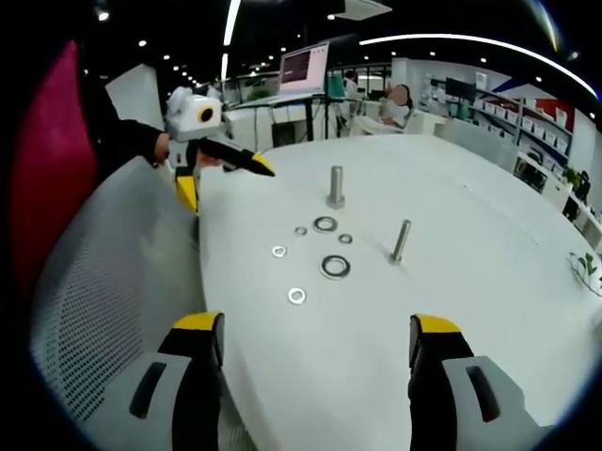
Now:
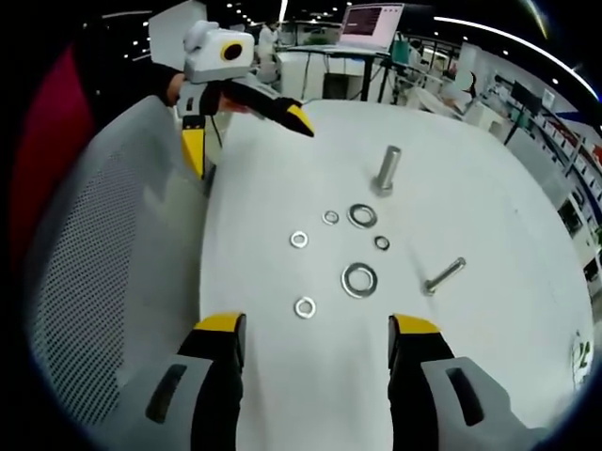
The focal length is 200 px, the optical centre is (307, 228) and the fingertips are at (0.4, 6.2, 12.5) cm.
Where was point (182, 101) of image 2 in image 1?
[173, 156]
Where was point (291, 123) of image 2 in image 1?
[256, 168]
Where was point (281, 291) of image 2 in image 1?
[274, 289]
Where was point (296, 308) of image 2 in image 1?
[289, 297]
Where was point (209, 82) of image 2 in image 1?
[189, 140]
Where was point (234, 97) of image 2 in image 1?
[209, 152]
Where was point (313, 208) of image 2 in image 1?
[285, 227]
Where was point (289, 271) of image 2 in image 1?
[277, 274]
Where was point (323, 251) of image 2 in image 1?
[300, 255]
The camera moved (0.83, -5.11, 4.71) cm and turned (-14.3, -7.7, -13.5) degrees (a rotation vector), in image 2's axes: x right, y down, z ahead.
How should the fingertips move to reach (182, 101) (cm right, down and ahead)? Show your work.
Match in image 1: (173, 156)
Lens distortion: too large to triangulate
Estimated depth: about 13.7 cm
Right of the camera: about -12.2 cm
Down from the camera: about -12.4 cm
Offset = (right, down, depth) - fingertips = (-12.2, -12.4, 13.7) - (0.4, 6.2, 12.5) = (-12.6, -18.6, 1.2) cm
If I closed now, would that point be between the fingertips? no
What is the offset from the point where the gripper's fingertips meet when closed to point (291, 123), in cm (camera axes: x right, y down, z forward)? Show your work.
Match in image 1: (256, 168)
Lens distortion: too large to triangulate
Estimated depth: about 22.3 cm
Right of the camera: about -2.1 cm
Down from the camera: about -13.0 cm
Offset = (right, down, depth) - fingertips = (-2.1, -13.0, 22.3) - (0.4, 6.2, 12.5) = (-2.5, -19.2, 9.8) cm
If I closed now, would that point be between the fingertips? no
